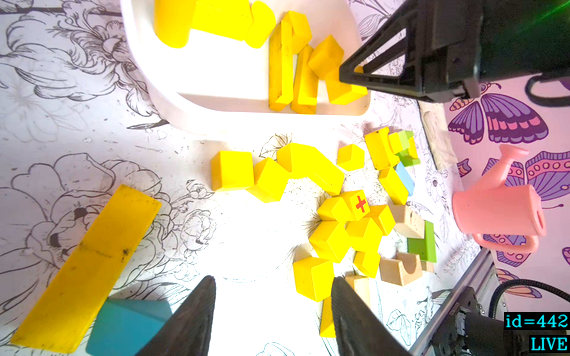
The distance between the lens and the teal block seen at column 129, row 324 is 13 centimetres.
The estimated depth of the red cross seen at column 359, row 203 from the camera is 25 centimetres.
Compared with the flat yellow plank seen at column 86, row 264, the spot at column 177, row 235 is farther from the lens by 4 centimetres.
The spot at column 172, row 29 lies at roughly 17 centimetres from the camera.
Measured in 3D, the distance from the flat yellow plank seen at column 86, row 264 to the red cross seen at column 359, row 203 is 25 centimetres.
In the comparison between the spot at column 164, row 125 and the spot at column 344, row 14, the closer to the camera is the spot at column 164, row 125.
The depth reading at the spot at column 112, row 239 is 13 centimetres.
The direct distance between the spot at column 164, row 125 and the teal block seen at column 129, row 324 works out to 14 centimetres.
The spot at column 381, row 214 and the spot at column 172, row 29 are 30 centimetres apart.
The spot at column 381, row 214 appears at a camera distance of 27 centimetres.
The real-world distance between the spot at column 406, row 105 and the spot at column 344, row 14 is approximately 28 centimetres.
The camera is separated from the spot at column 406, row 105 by 44 centimetres.
